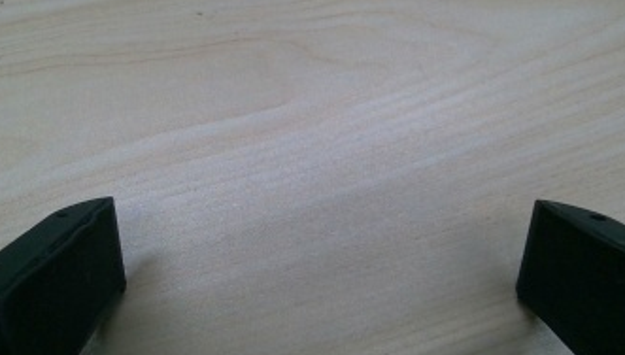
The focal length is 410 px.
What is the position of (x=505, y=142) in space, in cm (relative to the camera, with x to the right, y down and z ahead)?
(5.3, -1.0, 11.8)

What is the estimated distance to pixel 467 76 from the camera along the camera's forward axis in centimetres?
12.9

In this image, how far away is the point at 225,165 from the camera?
110 mm

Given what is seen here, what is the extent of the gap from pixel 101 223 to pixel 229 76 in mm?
65

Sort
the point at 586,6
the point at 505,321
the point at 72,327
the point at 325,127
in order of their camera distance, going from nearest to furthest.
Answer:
the point at 72,327 → the point at 505,321 → the point at 325,127 → the point at 586,6

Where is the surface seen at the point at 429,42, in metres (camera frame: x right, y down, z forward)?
(0.037, -0.043, 0.135)

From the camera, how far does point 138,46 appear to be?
0.421ft

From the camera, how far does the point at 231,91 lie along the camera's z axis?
0.121 m

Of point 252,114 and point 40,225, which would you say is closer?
point 40,225

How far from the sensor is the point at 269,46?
0.429 feet

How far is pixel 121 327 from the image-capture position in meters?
0.089

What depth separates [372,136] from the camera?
117 millimetres

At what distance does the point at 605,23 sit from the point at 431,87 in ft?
0.222

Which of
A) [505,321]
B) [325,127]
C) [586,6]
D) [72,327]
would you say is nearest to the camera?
[72,327]

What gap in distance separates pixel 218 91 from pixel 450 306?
0.281 feet

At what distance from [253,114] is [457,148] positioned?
0.190 feet

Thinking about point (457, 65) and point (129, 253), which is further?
point (457, 65)

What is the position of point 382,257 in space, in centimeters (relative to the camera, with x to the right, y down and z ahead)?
(1.7, 2.0, 10.1)

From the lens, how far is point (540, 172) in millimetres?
114

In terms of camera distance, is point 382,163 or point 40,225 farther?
point 382,163

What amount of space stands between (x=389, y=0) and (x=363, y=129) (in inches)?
2.14

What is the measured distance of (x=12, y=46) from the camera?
0.413 ft
